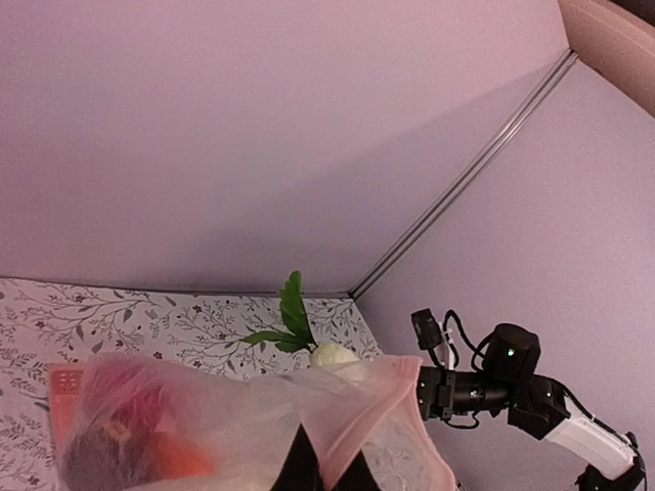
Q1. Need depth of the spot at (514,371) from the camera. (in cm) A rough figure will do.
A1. 38

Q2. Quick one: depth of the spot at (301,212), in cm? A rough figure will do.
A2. 68

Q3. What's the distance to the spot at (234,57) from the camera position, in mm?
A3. 386

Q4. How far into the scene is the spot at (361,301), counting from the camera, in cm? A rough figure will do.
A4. 106

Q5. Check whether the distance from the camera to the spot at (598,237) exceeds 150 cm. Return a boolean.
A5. False

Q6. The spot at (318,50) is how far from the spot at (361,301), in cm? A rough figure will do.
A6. 78

